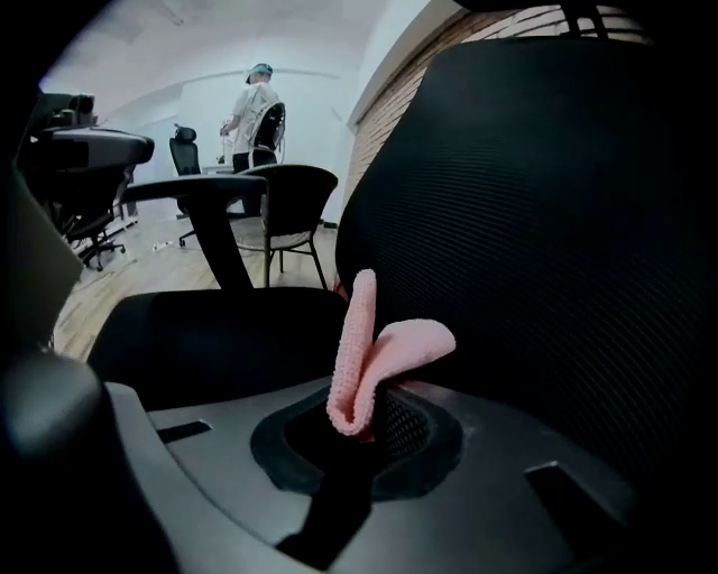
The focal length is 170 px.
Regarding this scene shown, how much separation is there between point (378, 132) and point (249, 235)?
1.138 m

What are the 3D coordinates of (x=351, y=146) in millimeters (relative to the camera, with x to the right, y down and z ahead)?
(-132, -2006, 1974)

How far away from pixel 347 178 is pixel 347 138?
0.600 metres

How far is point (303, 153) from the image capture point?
6.439ft

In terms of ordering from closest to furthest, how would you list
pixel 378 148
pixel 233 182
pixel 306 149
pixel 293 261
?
pixel 233 182 < pixel 378 148 < pixel 293 261 < pixel 306 149

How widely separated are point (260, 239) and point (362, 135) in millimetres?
1680

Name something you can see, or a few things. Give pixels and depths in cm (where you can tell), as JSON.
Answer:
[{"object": "seat", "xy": [214, 331], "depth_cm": 18.4}, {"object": "cloth", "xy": [376, 353]}]

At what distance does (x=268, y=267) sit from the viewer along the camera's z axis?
61.3 centimetres

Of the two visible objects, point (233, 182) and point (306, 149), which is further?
point (306, 149)

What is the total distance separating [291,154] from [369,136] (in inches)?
56.43

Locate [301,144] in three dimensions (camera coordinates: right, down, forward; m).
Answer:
(-0.847, -2.035, 1.882)

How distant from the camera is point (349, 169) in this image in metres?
2.041

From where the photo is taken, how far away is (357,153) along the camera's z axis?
1636 mm

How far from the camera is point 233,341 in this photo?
0.614 feet

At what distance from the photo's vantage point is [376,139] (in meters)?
1.013

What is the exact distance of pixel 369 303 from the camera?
0.101 meters

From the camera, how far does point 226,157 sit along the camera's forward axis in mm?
1413
